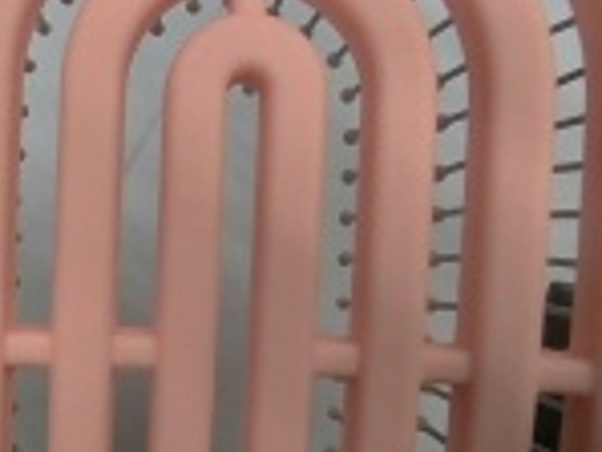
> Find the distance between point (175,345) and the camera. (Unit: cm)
about 7.0 cm
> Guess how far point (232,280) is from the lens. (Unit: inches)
about 6.2 in
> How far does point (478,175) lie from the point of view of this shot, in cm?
about 7.4 cm
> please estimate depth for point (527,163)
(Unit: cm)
about 7.3 cm
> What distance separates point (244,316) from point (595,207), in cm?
about 9.0 cm
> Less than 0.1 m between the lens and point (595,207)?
yes
